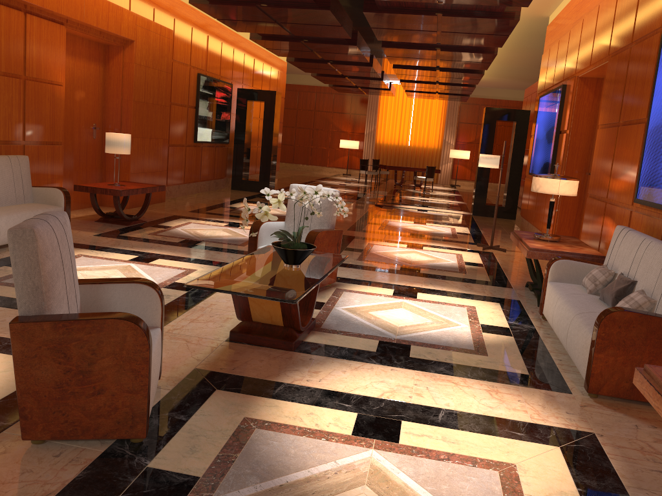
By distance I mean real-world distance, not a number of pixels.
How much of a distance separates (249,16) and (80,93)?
9.52ft

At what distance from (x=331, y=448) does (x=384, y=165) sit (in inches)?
694

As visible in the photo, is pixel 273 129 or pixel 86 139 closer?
pixel 86 139

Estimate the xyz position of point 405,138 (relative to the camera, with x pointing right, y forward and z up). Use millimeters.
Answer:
(3196, 24734, 3742)

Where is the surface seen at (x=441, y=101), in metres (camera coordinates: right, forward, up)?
(4.70, 24.27, 5.23)

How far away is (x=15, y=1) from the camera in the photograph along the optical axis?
22.2 feet

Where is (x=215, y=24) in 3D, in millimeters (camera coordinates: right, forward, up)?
(-2563, 12724, 4467)

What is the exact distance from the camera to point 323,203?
566cm

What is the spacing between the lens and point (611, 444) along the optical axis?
2993mm

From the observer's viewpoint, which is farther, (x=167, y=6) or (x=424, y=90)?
(x=424, y=90)

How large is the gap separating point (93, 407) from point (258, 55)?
14.5 metres

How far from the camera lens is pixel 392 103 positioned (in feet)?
80.9

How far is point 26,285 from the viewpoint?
2.45 metres

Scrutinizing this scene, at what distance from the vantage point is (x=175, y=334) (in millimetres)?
4004

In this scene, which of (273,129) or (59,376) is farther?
(273,129)

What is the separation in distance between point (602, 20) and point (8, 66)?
720 cm

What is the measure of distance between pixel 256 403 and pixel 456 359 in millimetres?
1573

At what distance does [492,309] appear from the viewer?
5.39 metres

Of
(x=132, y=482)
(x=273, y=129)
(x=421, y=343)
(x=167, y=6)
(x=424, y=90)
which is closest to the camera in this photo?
(x=132, y=482)

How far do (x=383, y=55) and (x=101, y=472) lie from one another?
54.7ft

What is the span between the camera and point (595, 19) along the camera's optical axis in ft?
24.3

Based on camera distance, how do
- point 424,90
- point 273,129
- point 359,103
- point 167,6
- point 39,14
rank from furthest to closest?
point 359,103 → point 424,90 → point 273,129 → point 167,6 → point 39,14

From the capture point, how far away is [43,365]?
2.43m
